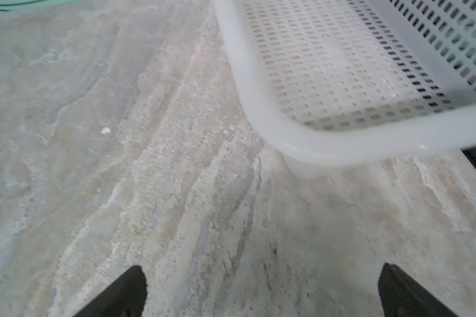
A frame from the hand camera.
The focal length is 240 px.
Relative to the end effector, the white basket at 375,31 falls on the right.
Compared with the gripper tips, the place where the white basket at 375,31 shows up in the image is higher.
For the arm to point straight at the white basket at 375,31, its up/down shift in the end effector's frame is 0.071 m up.
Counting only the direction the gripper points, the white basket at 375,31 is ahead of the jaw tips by 0.265 m.
